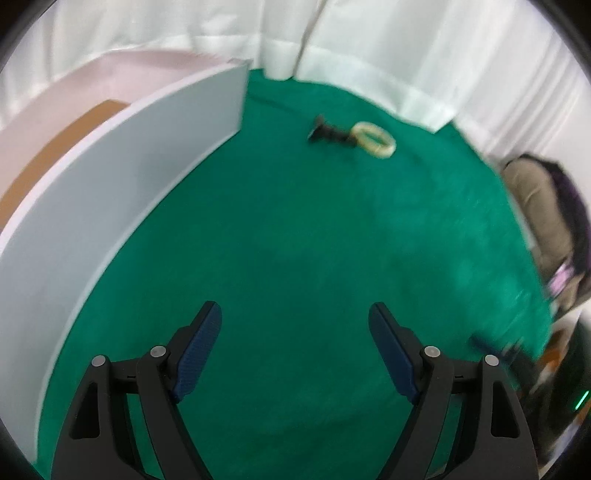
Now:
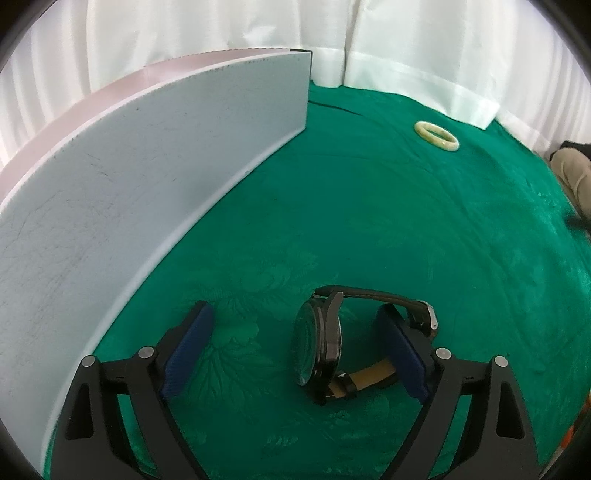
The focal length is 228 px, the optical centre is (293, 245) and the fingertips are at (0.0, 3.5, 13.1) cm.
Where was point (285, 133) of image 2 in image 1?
[219, 137]
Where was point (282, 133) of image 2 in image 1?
[216, 137]
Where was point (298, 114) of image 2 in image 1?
[233, 119]
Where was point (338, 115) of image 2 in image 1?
[278, 114]
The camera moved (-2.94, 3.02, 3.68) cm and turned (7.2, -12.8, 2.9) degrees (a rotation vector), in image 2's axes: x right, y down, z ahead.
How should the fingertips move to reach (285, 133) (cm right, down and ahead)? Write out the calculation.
Match in image 1: (219, 137)
Lens distortion: significant, but it mostly cancels in the depth
Corrected for the turn = (219, 137) rotated by (-7.2, 12.8, -2.9) degrees = (270, 177)
Disparity in y = 177 - 133 = 44 px
Pixels from centre = 177 - 245 = -68 px
Depth = (focal length * move down - pixels from centre * move ahead) / disparity = (228 * 3.02 - (-68) * 3.68) / 44 = (688.56 - (-250.24)) / 44 = 938.8 / 44 = 21.3 cm
Right of the camera ≈ -0.8 cm
Down from the camera ≈ -11.5 cm
Offset = (right, down, depth) - fingertips = (-0.8, -11.5, 21.3) - (0.0, 3.5, 13.1) = (-0.8, -15.0, 8.2) cm
Between the fingers? no
